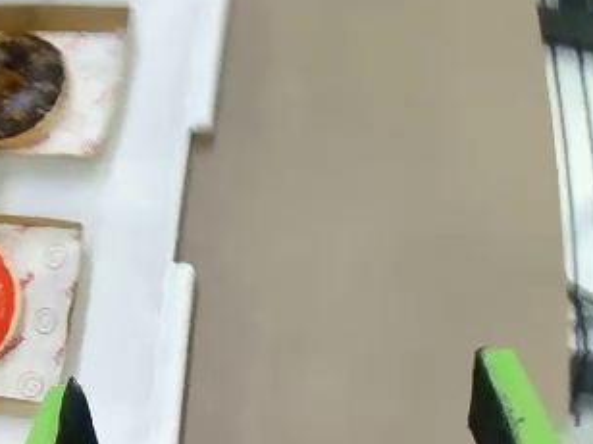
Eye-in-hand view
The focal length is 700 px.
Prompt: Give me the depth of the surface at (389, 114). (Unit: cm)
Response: Approximately 52.2 centimetres.

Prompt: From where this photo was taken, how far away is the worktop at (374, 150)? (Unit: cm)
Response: Approximately 51.1 centimetres.

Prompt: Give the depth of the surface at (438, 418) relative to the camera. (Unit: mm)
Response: Approximately 451 millimetres.

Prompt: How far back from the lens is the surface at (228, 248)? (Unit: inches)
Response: Approximately 18.7 inches.

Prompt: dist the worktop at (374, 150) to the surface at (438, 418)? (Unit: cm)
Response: Approximately 19.6 centimetres.

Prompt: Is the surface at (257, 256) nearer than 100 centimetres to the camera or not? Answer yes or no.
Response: Yes.

